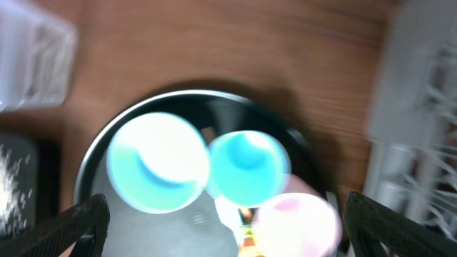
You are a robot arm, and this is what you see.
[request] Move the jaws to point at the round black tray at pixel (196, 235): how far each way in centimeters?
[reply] The lateral and vertical move bringing the gripper in line with the round black tray is 4.4 cm left and 20.4 cm down.
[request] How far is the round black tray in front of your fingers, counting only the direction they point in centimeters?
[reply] The along-axis distance from the fingertips to the round black tray works out to 16.1 cm.
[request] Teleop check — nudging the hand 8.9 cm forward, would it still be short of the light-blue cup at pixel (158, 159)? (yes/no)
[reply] Yes.
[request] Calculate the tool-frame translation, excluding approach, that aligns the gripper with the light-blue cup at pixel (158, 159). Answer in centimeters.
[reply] The sideways and vertical offset from the gripper's axis to the light-blue cup at pixel (158, 159) is 9.5 cm left and 10.1 cm down.
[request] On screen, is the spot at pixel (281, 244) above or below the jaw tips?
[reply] In the picture, the spot at pixel (281, 244) is below the jaw tips.
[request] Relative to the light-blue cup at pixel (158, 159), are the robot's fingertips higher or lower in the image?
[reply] In the image, the robot's fingertips appear lower than the light-blue cup at pixel (158, 159).
